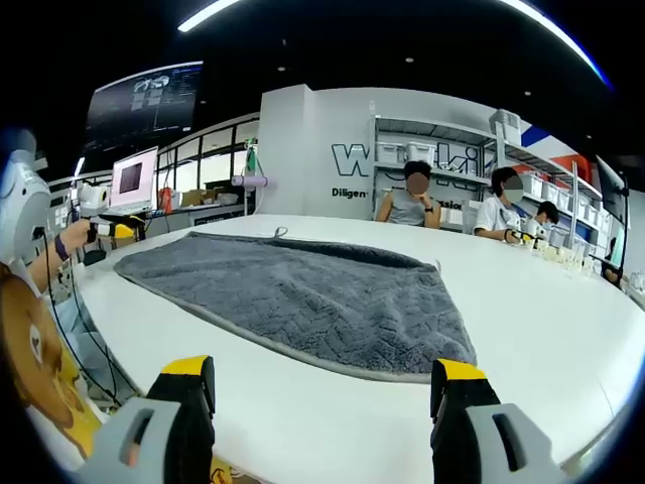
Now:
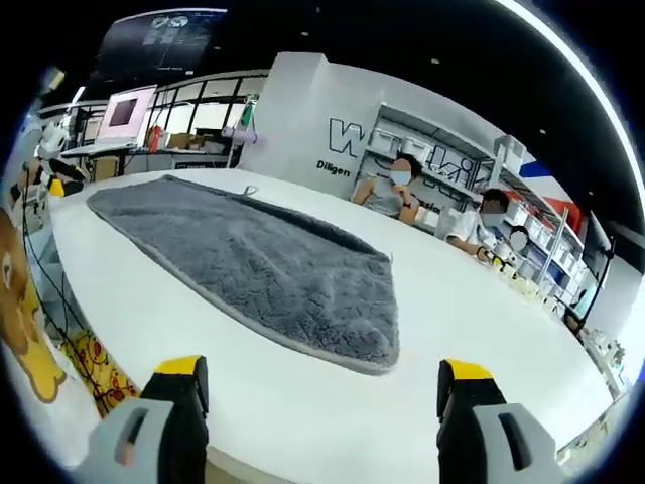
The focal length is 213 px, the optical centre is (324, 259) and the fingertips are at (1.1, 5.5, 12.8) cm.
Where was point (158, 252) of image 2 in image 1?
[206, 310]
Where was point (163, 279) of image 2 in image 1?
[219, 337]
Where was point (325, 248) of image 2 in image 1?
[373, 273]
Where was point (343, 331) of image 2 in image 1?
[422, 349]
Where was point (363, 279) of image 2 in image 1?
[420, 294]
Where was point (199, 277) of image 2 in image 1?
[258, 329]
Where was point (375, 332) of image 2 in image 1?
[450, 343]
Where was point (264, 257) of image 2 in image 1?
[320, 295]
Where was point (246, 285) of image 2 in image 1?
[310, 327]
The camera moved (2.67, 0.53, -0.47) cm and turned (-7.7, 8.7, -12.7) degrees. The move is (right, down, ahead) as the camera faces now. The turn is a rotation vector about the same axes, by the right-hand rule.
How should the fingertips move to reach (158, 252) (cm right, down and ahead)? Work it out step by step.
Match in image 1: (206, 310)
Lens distortion: too large to triangulate
Estimated depth ≈ 21.1 cm
Right of the camera ≈ -21.1 cm
Down from the camera ≈ -0.9 cm
From the fingertips = (right, down, depth) - fingertips = (-21.1, -0.9, 21.1) - (1.1, 5.5, 12.8) = (-22.2, -6.4, 8.3) cm
Between the fingers? no
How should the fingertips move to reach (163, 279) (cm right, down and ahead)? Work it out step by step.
Match in image 1: (219, 337)
Lens distortion: too large to triangulate
Estimated depth ≈ 18.5 cm
Right of the camera ≈ -17.7 cm
Down from the camera ≈ 2.2 cm
From the fingertips = (right, down, depth) - fingertips = (-17.7, 2.2, 18.5) - (1.1, 5.5, 12.8) = (-18.8, -3.3, 5.7) cm
Between the fingers? no
